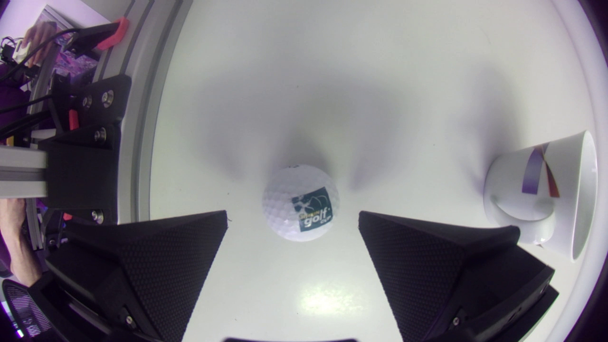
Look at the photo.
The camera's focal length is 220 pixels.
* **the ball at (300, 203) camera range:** 101 millimeters.
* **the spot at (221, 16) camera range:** 159 millimeters.
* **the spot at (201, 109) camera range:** 154 millimeters.
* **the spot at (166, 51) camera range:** 151 millimeters.
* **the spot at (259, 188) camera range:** 147 millimeters.
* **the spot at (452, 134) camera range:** 134 millimeters.
